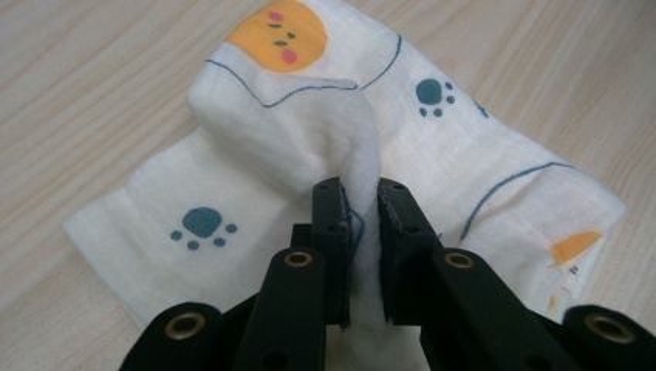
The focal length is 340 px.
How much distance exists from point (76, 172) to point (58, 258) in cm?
3.1

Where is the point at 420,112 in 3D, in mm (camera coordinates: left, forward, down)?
(-29, 107, -24)

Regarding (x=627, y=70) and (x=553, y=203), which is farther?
(x=627, y=70)

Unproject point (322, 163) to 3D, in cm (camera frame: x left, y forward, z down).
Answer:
(0.2, 10.4, -0.7)

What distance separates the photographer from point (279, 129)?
0.336 ft

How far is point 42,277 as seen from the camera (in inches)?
4.28

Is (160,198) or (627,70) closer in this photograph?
(160,198)

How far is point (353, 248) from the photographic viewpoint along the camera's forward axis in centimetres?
9.2

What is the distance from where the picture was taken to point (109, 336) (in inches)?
4.05

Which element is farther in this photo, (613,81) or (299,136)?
(613,81)

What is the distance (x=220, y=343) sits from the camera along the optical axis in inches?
2.23

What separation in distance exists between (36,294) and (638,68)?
246mm

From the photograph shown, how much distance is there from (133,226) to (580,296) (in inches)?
5.04

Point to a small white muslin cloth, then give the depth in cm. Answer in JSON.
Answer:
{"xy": [256, 169], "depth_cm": 10.4}

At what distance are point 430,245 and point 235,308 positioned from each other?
0.044m

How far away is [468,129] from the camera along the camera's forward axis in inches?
4.12

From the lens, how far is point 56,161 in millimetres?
123

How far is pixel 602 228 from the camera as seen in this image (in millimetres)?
90
